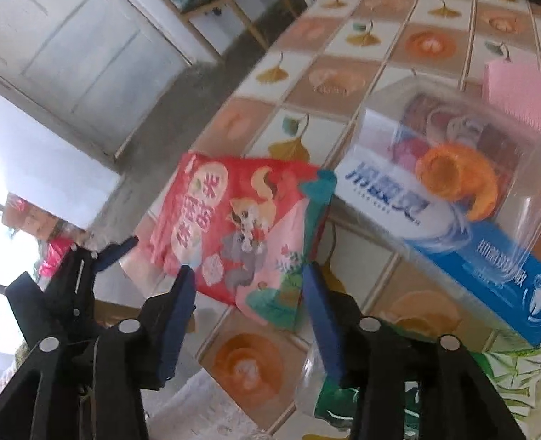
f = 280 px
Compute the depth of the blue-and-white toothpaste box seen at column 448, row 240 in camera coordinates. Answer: around 153 mm
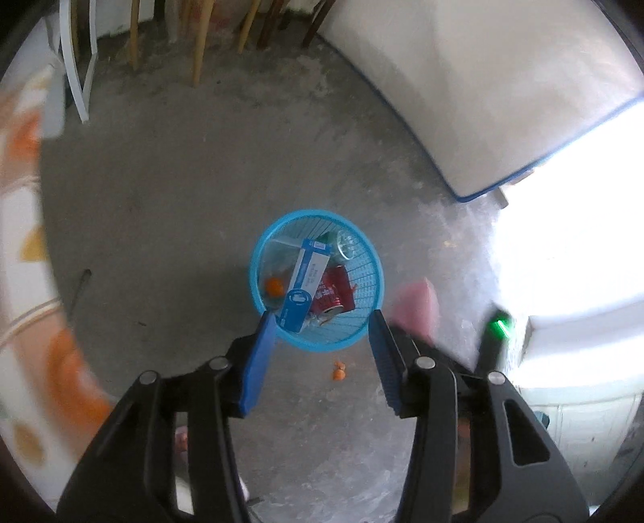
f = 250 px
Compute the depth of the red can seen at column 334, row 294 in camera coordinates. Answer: around 495 mm
